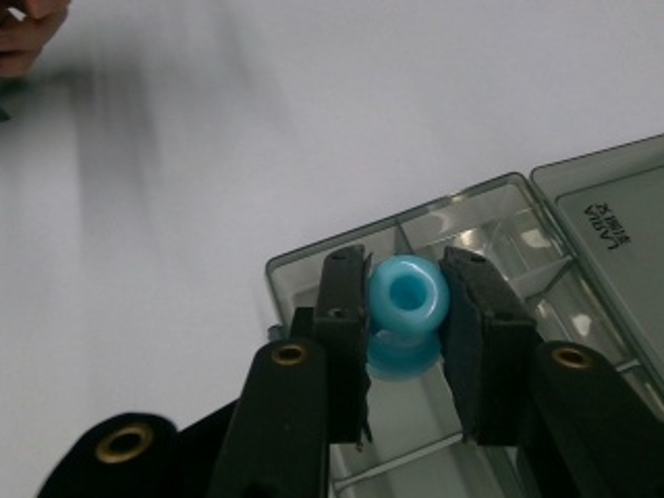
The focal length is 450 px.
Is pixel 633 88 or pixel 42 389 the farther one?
pixel 633 88

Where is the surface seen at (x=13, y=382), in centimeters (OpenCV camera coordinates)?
(-16.0, 6.8, 23.5)

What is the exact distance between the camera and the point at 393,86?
0.963 ft

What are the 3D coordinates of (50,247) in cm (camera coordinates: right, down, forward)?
(-16.1, -0.1, 26.6)

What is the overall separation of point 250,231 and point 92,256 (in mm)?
90

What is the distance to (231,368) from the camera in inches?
8.89

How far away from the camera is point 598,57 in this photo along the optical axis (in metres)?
0.288

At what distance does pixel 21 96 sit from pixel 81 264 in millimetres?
150

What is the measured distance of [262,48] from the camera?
0.320 metres

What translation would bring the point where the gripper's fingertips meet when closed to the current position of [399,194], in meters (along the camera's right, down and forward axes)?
(0.024, -0.040, 0.147)

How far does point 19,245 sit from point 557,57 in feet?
1.162

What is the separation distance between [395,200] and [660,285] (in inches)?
5.60

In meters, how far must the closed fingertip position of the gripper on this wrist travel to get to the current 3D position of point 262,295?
0.140

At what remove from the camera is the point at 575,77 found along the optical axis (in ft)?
0.925

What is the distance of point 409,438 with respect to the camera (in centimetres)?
20.1

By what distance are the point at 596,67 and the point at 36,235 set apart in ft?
1.192

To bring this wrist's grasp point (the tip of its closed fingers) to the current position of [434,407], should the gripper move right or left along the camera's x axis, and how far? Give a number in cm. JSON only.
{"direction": "right", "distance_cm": 3.2}

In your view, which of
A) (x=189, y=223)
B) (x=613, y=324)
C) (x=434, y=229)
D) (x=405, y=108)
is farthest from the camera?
(x=405, y=108)

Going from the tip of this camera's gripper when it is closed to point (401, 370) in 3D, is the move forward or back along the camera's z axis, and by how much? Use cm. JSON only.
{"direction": "back", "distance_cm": 1.7}

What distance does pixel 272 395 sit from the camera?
0.062 metres

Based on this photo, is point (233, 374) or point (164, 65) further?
point (164, 65)

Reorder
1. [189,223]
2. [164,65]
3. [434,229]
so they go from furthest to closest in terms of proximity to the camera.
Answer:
1. [164,65]
2. [189,223]
3. [434,229]

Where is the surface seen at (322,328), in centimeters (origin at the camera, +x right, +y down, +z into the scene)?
(-0.1, 1.3, 7.4)

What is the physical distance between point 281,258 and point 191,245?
3.07 inches

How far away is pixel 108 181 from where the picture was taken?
0.282m

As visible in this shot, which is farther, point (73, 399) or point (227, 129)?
point (227, 129)

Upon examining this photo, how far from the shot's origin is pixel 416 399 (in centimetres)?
20.8
